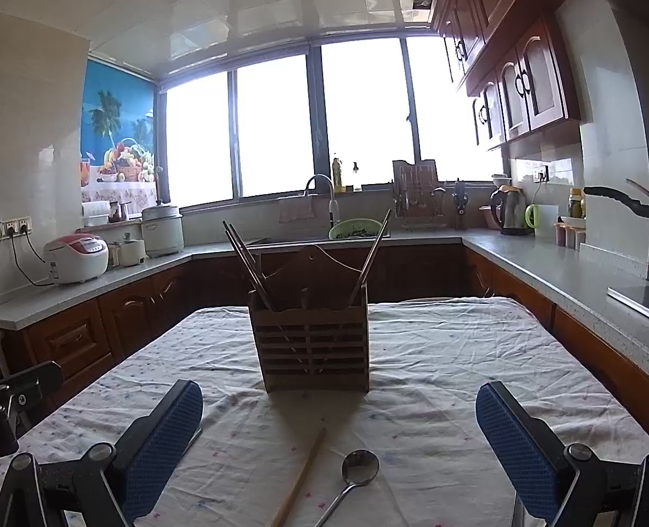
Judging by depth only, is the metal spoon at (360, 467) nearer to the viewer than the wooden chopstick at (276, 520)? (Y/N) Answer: N.
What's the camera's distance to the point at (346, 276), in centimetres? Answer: 43 centimetres.
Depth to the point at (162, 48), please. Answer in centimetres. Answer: 178 centimetres.
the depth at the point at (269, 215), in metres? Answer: 2.15 metres.
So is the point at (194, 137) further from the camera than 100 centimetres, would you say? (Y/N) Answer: Y.
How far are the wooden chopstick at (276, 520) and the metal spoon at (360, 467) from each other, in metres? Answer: 0.09 metres.
